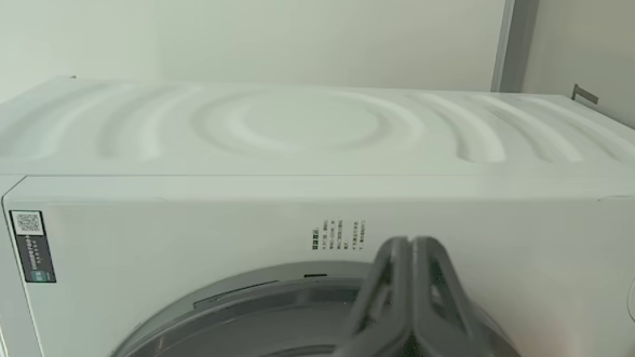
Depth of point [172, 19] from the viewer?

76.8 centimetres

Where along the depth axis is point [309, 148], counting from the camera?

40.3 centimetres

What's the depth of point [166, 42] in this frame?

78.2 centimetres

I want to know how far point [376, 32] is from the camera.

79.6 centimetres

Guess how far point [226, 15] is from the lens.

76.7 centimetres

